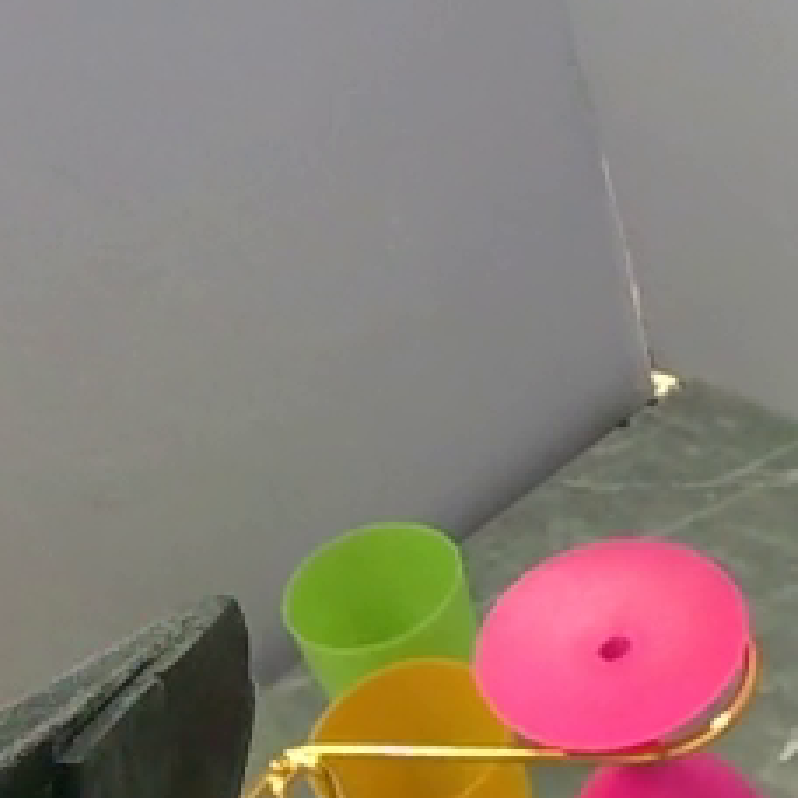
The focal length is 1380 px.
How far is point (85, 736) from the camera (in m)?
0.10
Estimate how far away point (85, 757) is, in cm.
10.2
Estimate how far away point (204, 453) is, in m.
0.78
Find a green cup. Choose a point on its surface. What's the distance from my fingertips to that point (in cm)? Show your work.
Where the fingertips would meet: pixel (578, 618), depth ~ 14.9 cm
Green cup: pixel (383, 596), depth ~ 66.1 cm
Forward = object depth - fingertip depth = 66.1 - 14.9 = 51.2 cm
Right of the fingertips ~ -10.4 cm
Down from the fingertips ~ 4.7 cm
Distance = sqrt(forward**2 + right**2 + down**2) = sqrt(51.2**2 + (-10.4)**2 + 4.7**2) = 52.5 cm
